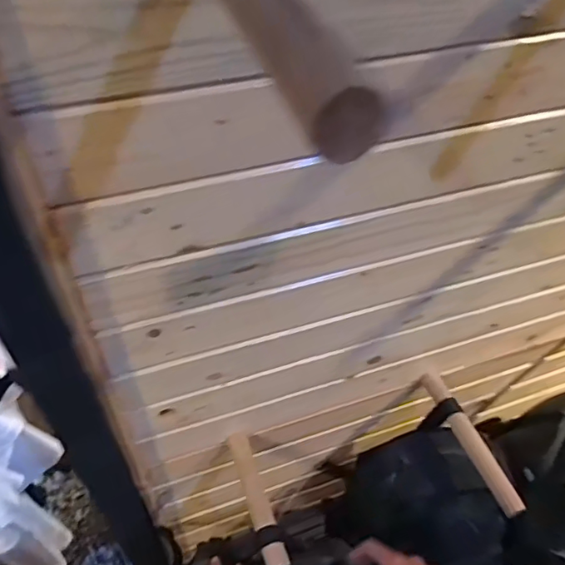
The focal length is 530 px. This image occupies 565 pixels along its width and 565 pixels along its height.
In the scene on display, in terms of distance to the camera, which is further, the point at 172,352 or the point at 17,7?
the point at 172,352

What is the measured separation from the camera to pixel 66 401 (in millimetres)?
505

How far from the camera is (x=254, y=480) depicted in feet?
2.221

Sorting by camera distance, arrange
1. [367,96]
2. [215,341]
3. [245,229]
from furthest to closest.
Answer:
[215,341] → [245,229] → [367,96]

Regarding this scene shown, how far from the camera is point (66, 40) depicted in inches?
12.01

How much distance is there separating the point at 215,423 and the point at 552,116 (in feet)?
1.700

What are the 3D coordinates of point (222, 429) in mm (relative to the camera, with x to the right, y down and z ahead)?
(-82, 199, 714)

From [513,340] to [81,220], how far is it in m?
0.664

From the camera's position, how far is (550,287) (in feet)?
2.424

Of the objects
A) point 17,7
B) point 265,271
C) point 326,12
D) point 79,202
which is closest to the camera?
point 17,7

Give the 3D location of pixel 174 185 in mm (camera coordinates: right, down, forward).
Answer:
(-83, -74, 400)

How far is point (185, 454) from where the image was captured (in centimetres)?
71.4

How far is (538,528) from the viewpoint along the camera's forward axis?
2.818 ft

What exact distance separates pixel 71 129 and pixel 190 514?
0.694 m

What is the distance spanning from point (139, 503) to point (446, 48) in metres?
0.676

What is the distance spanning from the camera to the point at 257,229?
0.462m

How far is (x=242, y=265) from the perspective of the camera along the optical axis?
1.605 ft

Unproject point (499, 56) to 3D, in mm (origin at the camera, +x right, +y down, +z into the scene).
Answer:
(171, -178, 420)

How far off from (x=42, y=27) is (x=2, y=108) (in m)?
0.054

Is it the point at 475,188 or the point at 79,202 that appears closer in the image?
the point at 79,202

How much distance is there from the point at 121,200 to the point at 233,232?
101mm

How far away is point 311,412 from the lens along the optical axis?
776 mm

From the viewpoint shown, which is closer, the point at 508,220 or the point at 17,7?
the point at 17,7
